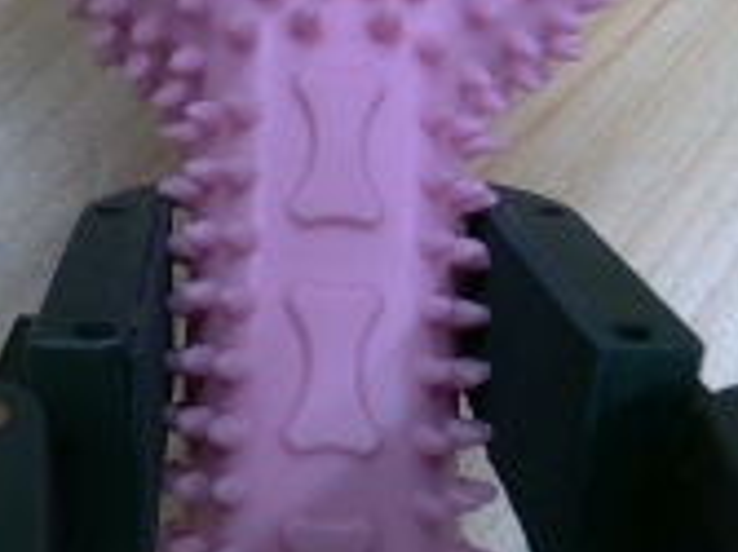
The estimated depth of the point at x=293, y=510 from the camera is 0.074 m.
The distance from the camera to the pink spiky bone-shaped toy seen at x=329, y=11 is 0.080 m.
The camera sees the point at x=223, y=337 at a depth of 0.077 m.
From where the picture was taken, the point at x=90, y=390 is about 0.069 m away.
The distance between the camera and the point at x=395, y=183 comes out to 0.079 m.
